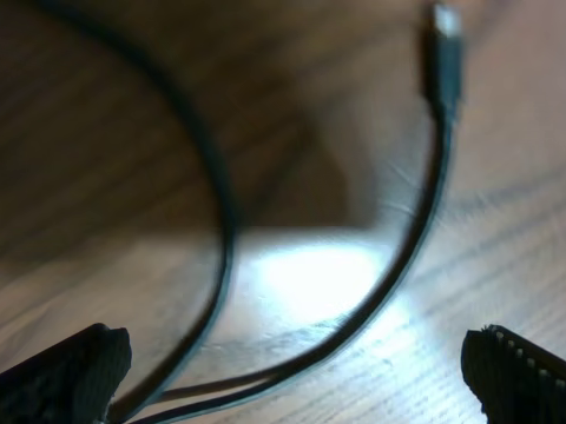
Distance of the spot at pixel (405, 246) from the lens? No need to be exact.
135 mm, roughly.
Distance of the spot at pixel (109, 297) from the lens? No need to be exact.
128 mm, roughly.
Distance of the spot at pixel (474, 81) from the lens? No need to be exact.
120 mm, roughly.
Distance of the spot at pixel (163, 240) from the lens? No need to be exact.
124 mm, roughly.
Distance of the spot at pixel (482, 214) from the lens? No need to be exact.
135 mm, roughly.
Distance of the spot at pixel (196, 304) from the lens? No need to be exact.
132 mm, roughly.
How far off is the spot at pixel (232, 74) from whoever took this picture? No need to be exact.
Somewhere near 112 mm.
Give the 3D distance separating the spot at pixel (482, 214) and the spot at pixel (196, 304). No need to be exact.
approx 106 mm
